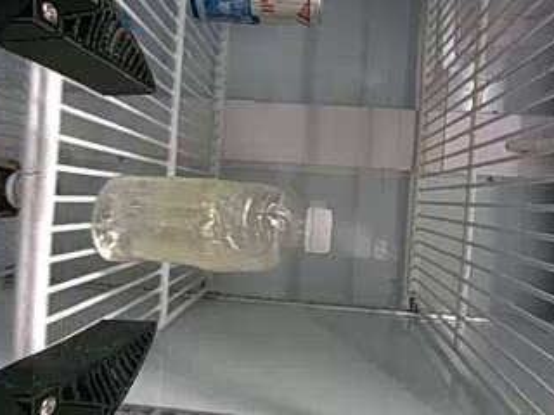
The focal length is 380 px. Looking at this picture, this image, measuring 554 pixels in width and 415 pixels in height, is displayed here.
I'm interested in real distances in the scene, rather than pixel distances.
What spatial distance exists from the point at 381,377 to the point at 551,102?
440 millimetres

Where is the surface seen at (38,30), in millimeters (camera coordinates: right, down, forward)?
(-68, -51, 111)

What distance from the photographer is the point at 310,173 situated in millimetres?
535

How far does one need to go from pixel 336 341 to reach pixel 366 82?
350mm

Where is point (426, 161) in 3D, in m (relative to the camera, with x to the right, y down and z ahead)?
(0.194, -0.059, 0.476)

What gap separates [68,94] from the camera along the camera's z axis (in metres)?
0.557

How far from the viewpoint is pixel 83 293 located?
0.520m

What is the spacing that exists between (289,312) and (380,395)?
0.676 ft

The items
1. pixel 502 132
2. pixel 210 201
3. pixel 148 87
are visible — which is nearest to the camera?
pixel 148 87

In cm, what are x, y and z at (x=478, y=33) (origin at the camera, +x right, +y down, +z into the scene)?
(18.1, -15.7, 32.6)

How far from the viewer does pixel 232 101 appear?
1.730 ft

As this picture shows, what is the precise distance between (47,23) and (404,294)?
1.659 ft

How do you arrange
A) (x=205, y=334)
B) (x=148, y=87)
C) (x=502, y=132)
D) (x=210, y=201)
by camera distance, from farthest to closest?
(x=502, y=132), (x=205, y=334), (x=210, y=201), (x=148, y=87)

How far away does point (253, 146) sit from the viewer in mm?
526

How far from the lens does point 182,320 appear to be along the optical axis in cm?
41.6

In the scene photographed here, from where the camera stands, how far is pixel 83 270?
1.789 feet

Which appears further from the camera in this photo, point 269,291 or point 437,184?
point 269,291

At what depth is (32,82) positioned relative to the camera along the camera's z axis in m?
0.193

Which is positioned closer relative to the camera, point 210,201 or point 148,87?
point 148,87

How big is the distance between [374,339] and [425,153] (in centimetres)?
24.7

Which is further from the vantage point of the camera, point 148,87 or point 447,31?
point 447,31

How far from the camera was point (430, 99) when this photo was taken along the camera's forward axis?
1.542 ft

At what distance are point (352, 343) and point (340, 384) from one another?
0.091 metres
